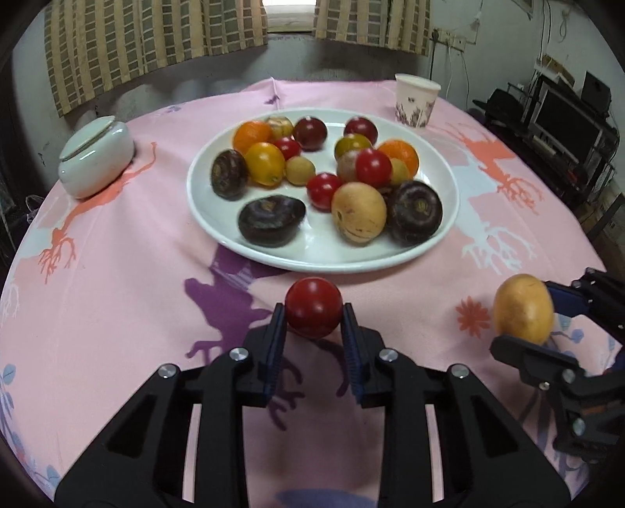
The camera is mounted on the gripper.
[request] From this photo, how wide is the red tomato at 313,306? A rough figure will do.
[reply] around 3 cm
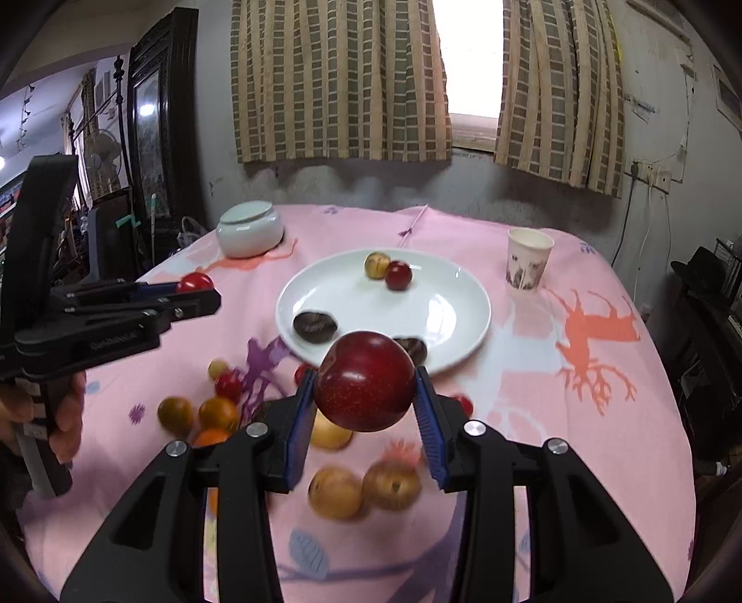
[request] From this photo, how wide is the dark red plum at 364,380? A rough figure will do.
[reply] around 4 cm
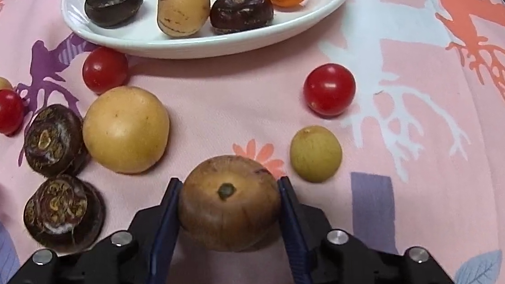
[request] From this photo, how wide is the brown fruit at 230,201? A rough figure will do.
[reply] around 4 cm
